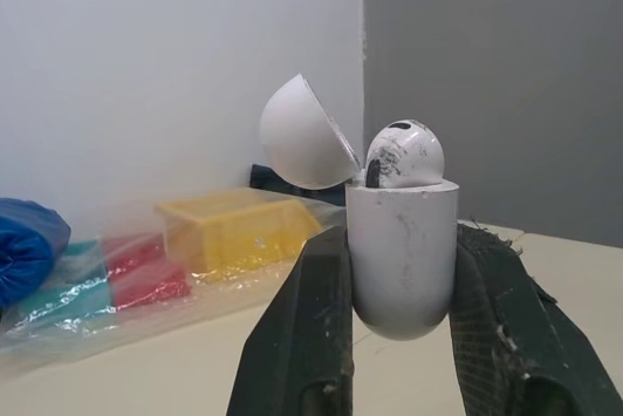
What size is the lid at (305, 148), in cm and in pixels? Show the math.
True size ≈ 1.9 cm
Opposite edges: (272, 97), (330, 185)
Size in the image = √((330 − 272)² + (185 − 97)²) = 105 px
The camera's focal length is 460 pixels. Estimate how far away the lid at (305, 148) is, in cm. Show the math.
Distance = focal length × true size ÷ size in the image = 460 × 1.9 ÷ 105 = 8.3 cm
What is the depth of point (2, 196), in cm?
50.7
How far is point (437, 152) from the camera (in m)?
0.083
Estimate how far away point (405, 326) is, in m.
0.081
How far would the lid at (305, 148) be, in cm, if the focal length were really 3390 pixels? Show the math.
Distance = focal length × true size ÷ size in the image = 3390 × 1.9 ÷ 105 = 61.3 cm
